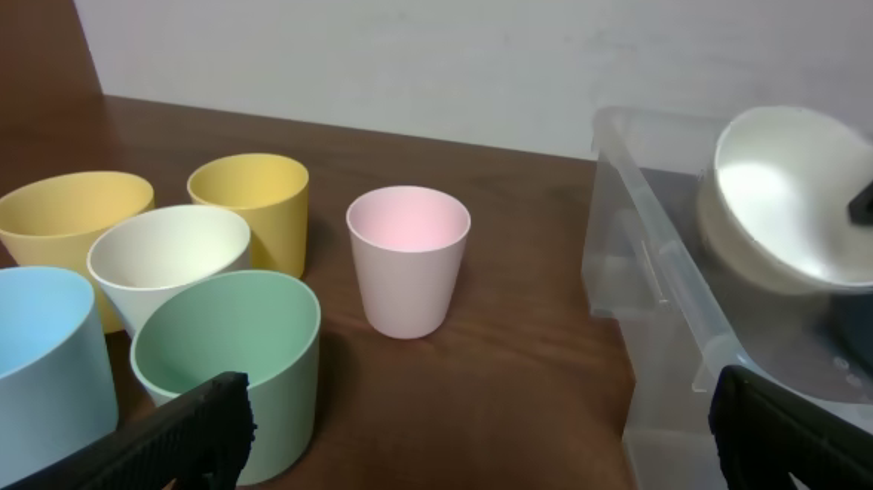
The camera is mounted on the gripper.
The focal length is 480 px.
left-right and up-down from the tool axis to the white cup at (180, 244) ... left by 17.8 cm, then down by 6.7 cm
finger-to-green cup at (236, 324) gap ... 20.2 cm
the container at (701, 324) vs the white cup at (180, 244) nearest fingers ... the container
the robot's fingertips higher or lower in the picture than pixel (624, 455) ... higher
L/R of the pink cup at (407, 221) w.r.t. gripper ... left
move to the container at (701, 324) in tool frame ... right by 8.1 cm, then down by 3.4 cm, then forward by 6.5 cm
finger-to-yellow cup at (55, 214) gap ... 33.8 cm
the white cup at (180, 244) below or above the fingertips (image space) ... above
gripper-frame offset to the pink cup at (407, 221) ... left by 4.6 cm, then down by 7.7 cm, then forward by 23.7 cm
